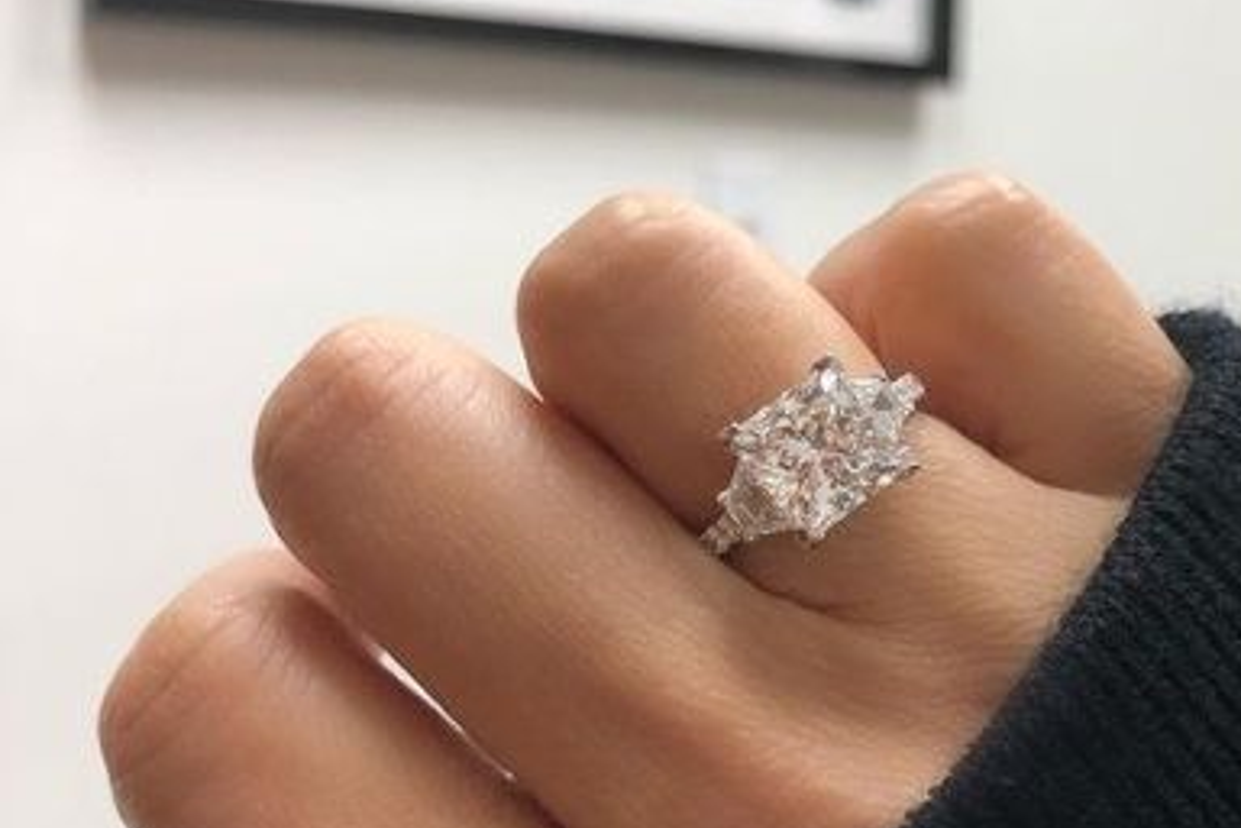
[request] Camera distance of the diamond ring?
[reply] 10.1 inches
